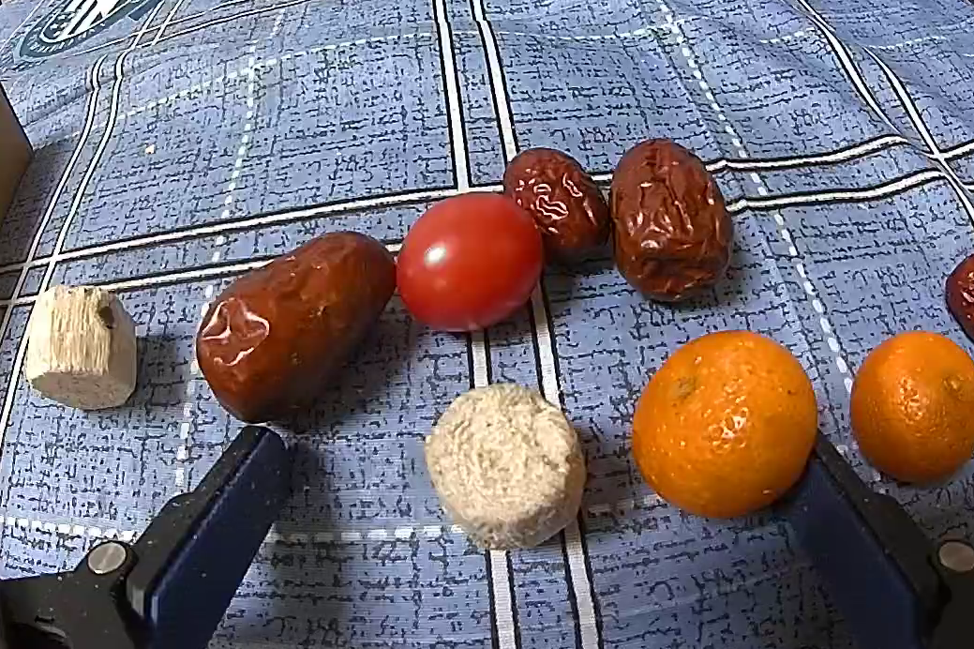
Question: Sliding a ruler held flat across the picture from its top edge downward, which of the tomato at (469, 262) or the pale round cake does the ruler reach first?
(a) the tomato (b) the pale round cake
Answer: a

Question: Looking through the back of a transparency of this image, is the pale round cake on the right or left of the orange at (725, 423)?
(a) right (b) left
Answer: a

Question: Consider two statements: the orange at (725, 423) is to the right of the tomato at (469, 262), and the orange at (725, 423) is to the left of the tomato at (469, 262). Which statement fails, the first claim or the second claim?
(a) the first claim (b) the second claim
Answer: b

